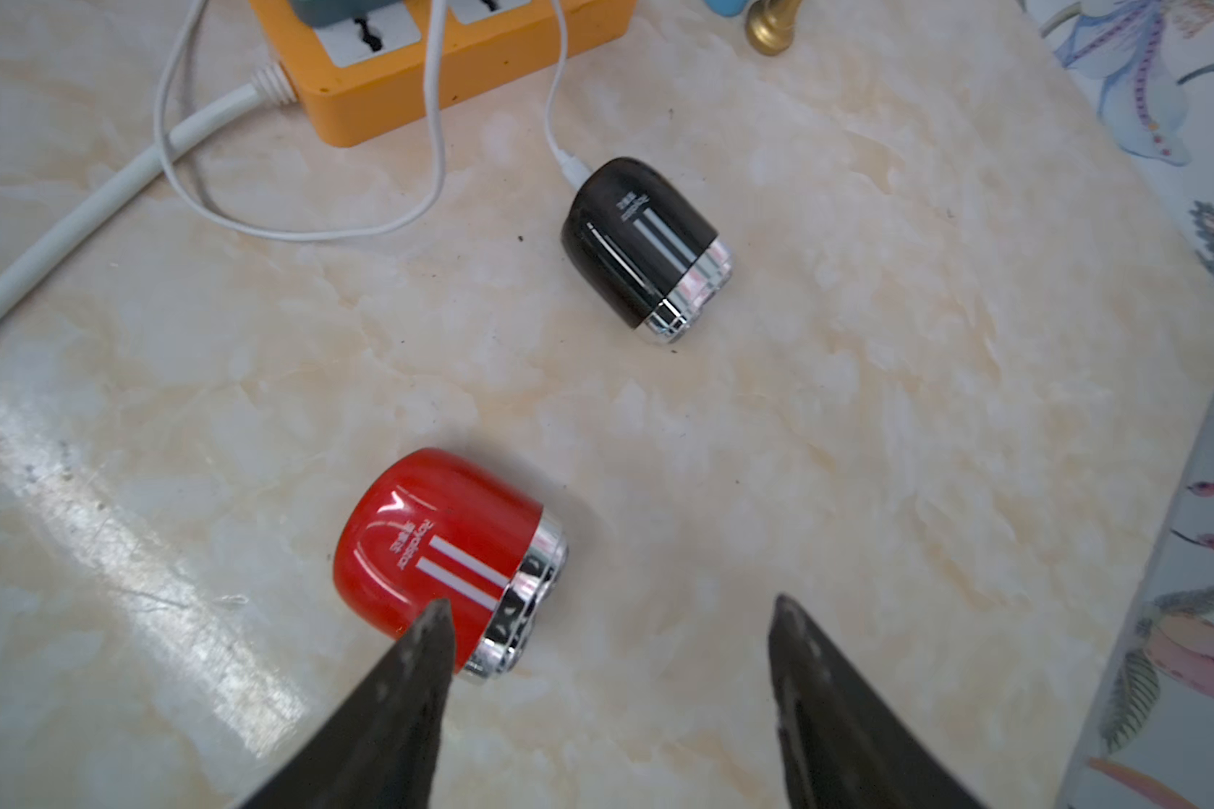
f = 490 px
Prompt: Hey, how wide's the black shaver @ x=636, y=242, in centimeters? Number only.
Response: 6.7

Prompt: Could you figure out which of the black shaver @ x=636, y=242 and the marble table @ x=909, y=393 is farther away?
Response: marble table

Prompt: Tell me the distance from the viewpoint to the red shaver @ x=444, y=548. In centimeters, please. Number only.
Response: 15.4

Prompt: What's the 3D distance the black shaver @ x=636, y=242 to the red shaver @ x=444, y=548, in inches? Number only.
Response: 4.9

